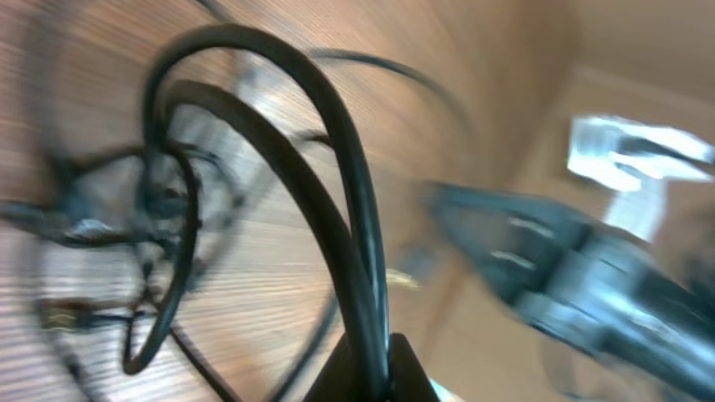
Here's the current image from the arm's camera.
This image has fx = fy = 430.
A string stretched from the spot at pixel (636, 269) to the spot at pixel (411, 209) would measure 34.1 centimetres.
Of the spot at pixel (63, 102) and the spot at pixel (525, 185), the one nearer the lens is the spot at pixel (63, 102).
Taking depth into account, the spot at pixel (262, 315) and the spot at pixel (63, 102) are 25.0 centimetres apart.
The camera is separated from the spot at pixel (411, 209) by 54.7 centimetres.
